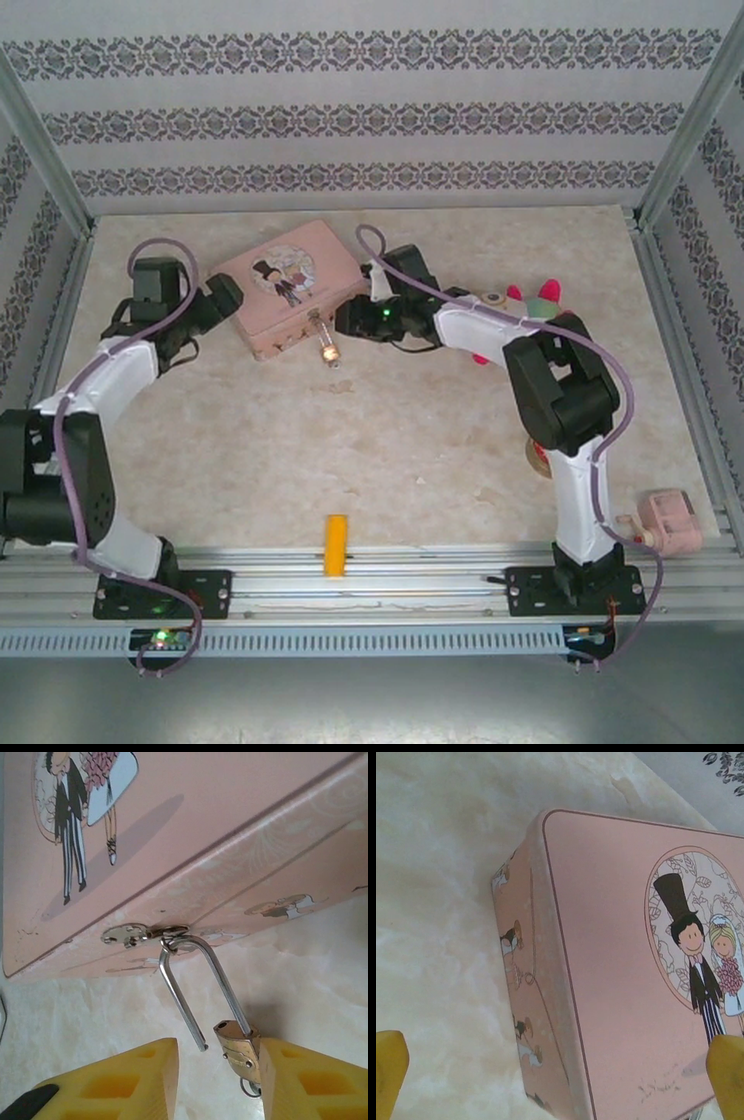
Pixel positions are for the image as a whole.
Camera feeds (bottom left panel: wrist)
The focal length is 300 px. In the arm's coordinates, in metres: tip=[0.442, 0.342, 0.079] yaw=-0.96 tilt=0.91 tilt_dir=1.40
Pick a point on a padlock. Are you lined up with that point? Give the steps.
Padlock: pixel (237, 1045)
Where the gripper would land if lowered straight down: (311, 1028)
Gap right in the image ≈ -0.025 m
Gap up in the image ≈ -0.007 m
Image right, in the arm's axes = (cos(yaw), sin(yaw)) = (cos(-0.96), sin(-0.96)) = (0.574, -0.819)
Image up, in the arm's axes = (-sin(yaw), cos(yaw)) = (0.819, 0.574)
Move = gap right × image right + gap up × image up = -0.025 × (0.574, -0.819) + (-0.007) × (0.819, 0.574) = (-0.020, 0.016) m
New position = tip + move = (0.442, 0.342) + (-0.020, 0.016) = (0.422, 0.358) m
Distance to move = √((-0.020)² + 0.016²) = 0.026 m
Lined up (within 0.02 m)? 0.026 ≥ 0.02, so no
